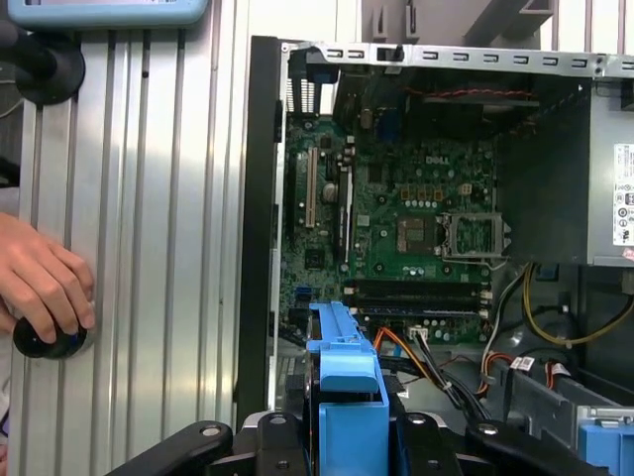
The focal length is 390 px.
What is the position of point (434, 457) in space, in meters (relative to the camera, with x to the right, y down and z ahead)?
(0.028, 0.051, 0.092)

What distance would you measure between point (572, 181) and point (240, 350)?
0.292 metres

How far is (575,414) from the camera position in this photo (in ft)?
0.957

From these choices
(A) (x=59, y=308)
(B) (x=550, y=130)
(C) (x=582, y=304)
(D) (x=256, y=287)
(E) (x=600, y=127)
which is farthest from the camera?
(C) (x=582, y=304)

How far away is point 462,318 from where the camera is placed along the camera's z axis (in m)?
0.430

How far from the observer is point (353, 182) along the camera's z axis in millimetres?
392

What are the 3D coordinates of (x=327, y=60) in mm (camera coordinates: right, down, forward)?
(9, -129, 279)

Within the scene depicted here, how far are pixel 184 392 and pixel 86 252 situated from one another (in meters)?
0.196

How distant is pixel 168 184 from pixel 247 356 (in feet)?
0.850

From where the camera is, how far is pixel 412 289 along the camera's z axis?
42.7 cm

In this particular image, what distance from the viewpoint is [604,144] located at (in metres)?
0.296

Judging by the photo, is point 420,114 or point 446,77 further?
point 420,114

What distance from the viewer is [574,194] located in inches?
12.29

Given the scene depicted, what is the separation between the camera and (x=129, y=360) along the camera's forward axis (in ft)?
1.468

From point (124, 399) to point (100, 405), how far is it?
0.028 m

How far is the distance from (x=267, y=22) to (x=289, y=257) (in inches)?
10.88

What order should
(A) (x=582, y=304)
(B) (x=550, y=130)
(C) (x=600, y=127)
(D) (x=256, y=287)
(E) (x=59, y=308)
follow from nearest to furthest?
(D) (x=256, y=287) < (C) (x=600, y=127) < (B) (x=550, y=130) < (E) (x=59, y=308) < (A) (x=582, y=304)

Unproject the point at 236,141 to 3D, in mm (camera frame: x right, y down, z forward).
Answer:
(-90, -117, 454)

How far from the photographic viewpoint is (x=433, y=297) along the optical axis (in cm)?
42.6

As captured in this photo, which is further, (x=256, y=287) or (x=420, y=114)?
(x=420, y=114)

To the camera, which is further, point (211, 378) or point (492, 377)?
point (211, 378)

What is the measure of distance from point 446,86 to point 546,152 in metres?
0.128

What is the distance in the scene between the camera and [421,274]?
0.432 m
